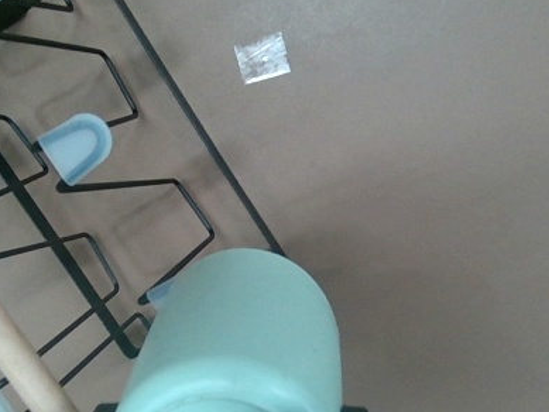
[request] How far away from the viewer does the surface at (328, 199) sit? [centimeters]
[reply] Around 34.3 cm
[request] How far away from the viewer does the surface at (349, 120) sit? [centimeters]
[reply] Around 33.2 cm
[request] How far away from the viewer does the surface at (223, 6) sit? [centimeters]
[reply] Around 32.9 cm
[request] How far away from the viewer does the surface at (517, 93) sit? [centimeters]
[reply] Around 31.7 cm
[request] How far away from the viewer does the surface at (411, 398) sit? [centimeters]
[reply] Around 36.1 cm
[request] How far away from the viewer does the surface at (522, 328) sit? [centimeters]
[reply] Around 34.2 cm
